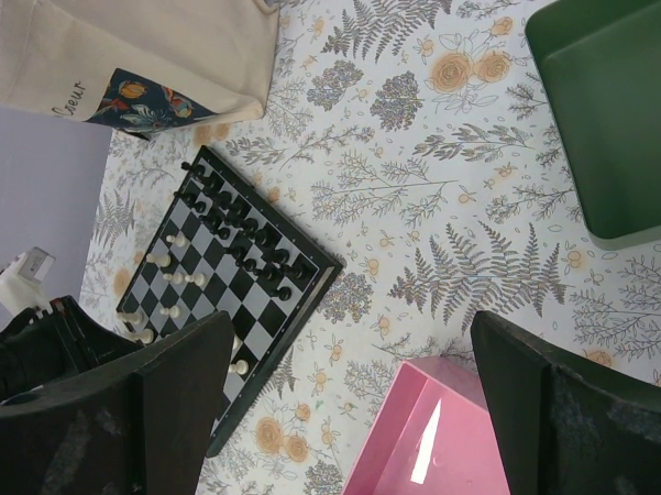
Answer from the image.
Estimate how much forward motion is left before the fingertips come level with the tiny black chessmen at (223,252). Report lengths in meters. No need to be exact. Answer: 0.27
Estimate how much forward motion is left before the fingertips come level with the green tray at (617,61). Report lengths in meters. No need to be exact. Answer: 0.26
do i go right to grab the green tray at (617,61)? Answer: Yes
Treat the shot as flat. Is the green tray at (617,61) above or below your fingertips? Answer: Above
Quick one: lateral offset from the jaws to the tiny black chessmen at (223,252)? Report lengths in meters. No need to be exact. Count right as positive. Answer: -0.16
